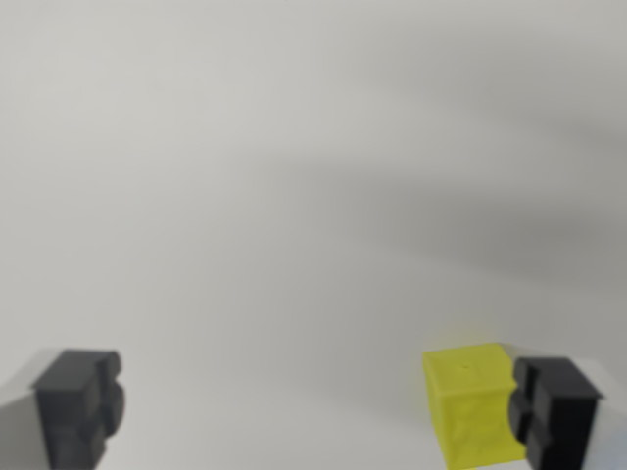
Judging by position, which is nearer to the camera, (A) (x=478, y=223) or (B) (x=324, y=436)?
(A) (x=478, y=223)

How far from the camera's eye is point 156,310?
344 millimetres

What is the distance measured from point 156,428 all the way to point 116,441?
3.2 centimetres

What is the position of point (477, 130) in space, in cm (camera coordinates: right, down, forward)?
(9.7, -6.6, 30.9)

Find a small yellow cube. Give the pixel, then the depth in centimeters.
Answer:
[473, 402], 30.0 centimeters

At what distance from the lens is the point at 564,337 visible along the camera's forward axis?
0.34 metres

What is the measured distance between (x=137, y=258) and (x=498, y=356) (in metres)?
0.25

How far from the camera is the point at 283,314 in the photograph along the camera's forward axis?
344mm

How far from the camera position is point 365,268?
13.18 inches

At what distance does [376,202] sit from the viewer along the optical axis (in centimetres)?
32.2

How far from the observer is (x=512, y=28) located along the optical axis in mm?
294

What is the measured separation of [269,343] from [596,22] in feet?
0.94

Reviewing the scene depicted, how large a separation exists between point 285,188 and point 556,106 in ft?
0.57

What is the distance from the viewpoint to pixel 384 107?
306 mm

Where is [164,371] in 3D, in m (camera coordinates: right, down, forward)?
(-0.112, 0.096, 0.356)

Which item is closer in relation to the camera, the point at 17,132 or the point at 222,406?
the point at 17,132

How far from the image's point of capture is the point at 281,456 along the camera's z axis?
0.37 meters

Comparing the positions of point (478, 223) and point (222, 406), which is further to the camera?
point (222, 406)
